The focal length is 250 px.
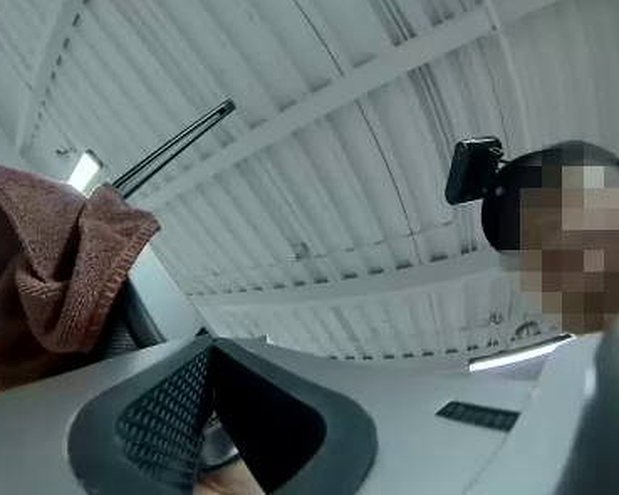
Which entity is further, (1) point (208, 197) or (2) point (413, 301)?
(2) point (413, 301)

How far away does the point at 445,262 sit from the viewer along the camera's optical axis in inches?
83.34

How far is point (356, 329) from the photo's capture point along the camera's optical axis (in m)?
3.080

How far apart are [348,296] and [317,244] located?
0.566m

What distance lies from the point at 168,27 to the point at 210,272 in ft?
8.292

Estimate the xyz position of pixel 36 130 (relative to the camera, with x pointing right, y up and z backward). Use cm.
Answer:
(-330.0, 143.6, -170.0)

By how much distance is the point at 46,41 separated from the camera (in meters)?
0.843

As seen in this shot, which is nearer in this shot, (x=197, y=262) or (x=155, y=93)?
(x=155, y=93)

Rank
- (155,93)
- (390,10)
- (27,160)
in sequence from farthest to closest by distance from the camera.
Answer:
(27,160)
(155,93)
(390,10)

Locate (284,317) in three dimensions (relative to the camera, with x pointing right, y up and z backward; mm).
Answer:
(-287, -888, -3220)

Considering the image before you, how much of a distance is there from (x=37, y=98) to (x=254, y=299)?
3.345 metres

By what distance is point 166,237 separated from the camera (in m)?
2.594

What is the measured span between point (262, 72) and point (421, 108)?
943 millimetres

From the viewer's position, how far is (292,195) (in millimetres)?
1907

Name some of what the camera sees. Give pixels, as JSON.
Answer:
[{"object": "cloth", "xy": [29, 267]}]

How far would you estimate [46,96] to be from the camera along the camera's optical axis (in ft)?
4.546

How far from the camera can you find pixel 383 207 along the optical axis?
6.118 feet

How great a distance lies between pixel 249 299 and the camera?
287.3 centimetres
